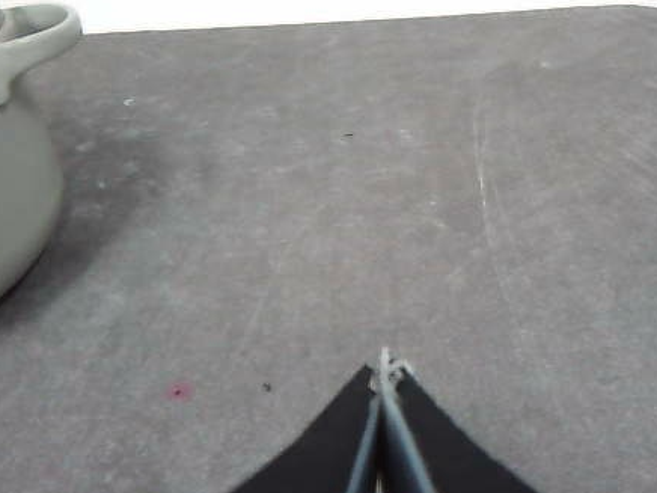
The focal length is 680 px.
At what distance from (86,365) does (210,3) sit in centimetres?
50.8

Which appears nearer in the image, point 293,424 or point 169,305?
point 293,424

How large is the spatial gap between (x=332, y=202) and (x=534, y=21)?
0.419m

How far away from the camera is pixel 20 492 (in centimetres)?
25.6

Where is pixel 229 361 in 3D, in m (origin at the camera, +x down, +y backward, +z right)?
(0.051, -0.305, -0.043)

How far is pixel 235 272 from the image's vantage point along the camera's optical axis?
1.183 feet

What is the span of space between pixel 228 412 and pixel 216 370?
0.026 meters

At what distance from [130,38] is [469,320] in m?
0.527

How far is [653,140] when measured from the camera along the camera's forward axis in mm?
460

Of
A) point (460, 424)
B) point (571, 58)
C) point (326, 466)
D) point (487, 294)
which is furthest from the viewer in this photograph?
point (571, 58)

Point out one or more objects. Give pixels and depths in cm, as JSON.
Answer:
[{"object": "table", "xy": [528, 192], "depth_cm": 41.2}]

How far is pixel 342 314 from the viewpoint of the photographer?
32.7 cm

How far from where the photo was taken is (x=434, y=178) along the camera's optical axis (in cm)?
43.3

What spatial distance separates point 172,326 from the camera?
0.327 m

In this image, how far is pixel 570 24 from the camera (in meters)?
0.690

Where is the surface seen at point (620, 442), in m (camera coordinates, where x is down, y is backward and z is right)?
(0.075, -0.253, 0.112)

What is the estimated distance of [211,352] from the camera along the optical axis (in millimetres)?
310

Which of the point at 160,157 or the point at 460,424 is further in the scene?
the point at 160,157
